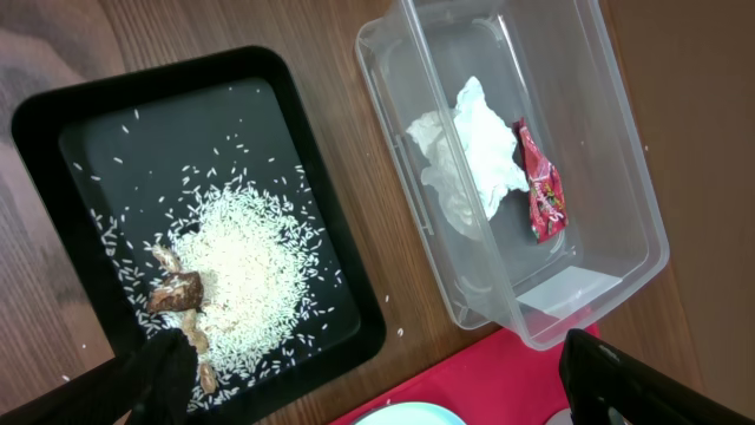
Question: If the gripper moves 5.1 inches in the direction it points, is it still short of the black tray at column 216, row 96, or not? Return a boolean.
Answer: true

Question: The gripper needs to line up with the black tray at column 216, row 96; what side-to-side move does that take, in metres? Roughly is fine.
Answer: left by 0.14

